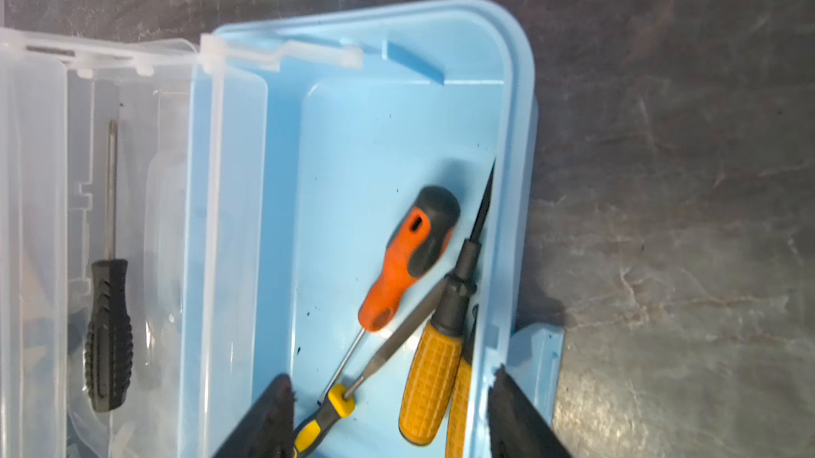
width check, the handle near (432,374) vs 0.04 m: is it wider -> No.
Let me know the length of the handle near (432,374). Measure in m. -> 0.058 m.
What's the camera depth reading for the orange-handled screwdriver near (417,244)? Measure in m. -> 0.183 m.
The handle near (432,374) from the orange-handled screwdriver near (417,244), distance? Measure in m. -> 0.060 m.
